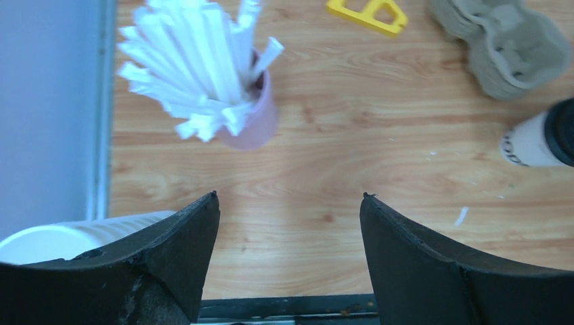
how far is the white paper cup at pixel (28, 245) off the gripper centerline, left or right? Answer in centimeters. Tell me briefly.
Looks like 18 centimeters left.
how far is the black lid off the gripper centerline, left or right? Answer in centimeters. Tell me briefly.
Looks like 32 centimeters right.
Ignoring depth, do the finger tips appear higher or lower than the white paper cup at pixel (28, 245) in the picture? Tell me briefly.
The finger tips are higher in the picture.
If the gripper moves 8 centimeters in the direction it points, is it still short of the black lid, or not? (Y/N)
Y
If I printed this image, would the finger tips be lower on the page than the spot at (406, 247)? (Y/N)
N.
